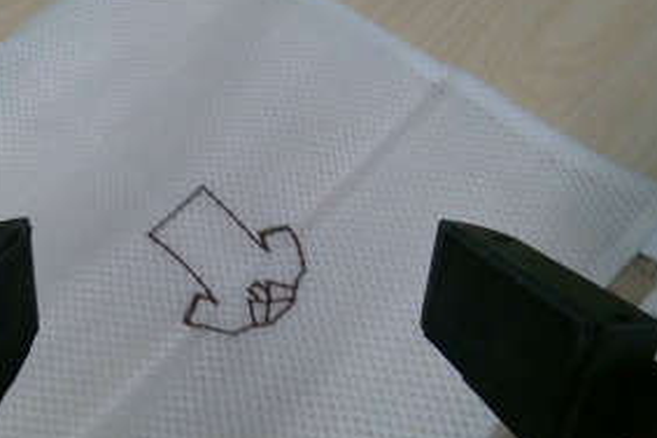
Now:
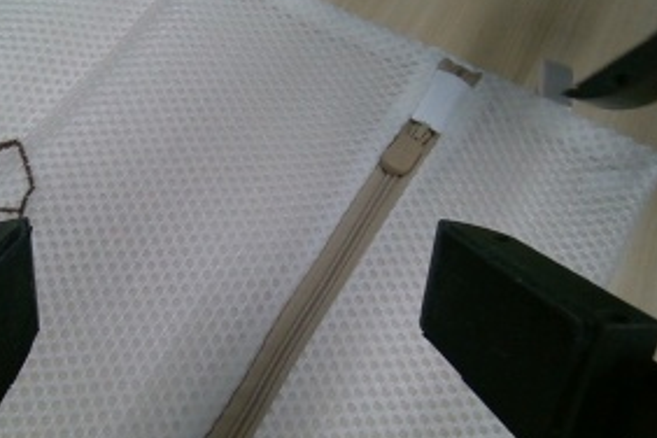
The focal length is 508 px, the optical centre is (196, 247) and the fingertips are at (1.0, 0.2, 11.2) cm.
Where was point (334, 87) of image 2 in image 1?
[566, 213]
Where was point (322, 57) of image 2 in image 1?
[556, 184]
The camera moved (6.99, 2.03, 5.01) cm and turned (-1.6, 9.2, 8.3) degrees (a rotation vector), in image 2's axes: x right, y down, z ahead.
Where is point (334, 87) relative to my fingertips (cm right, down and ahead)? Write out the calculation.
In image 1: (566, 213)
Lens distortion: small
Corrected for the turn = (566, 213) rotated by (1.6, -9.2, -8.3) degrees = (446, 160)
Disparity in x = 446 - 334 = 112 px
Pixels from centre = 446 - 196 = 250 px
Depth = (focal length * move right - pixels from centre * move ahead) / disparity = (508 * 6.99 - 250 * 5.01) / 112 = (3550.92 - 1252.5) / 112 = 2298.42 / 112 = 20.5 cm
Right of the camera = (x - centre x) * depth / focal length = (334 - 196) * 20.5 / 508 = 5.6 cm
Down from the camera = (y - centre y) * depth / focal length = (87 - 247) * 20.5 / 508 = -6.5 cm
From the fingertips = (right, down, depth) - fingertips = (5.6, -6.5, 20.5) - (1.0, 0.2, 11.2) = (4.6, -6.7, 9.3) cm
Would closing now pinch that exact spot? no
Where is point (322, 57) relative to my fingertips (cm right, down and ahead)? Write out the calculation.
In image 1: (556, 184)
Lens distortion: small
Corrected for the turn = (556, 184) rotated by (1.6, -9.2, -8.3) degrees = (434, 134)
Disparity in x = 434 - 322 = 112 px
Pixels from centre = 434 - 196 = 238 px
Depth = (focal length * move right - pixels from centre * move ahead) / disparity = (508 * 6.99 - 238 * 5.01) / 112 = (3550.92 - 1192.38) / 112 = 2358.54 / 112 = 21.1 cm
Right of the camera = (x - centre x) * depth / focal length = (322 - 196) * 21.1 / 508 = 5.2 cm
Down from the camera = (y - centre y) * depth / focal length = (57 - 247) * 21.1 / 508 = -7.9 cm
From the fingertips = (right, down, depth) - fingertips = (5.2, -7.9, 21.1) - (1.0, 0.2, 11.2) = (4.2, -8.1, 9.9) cm
Would closing now pinch that exact spot? no
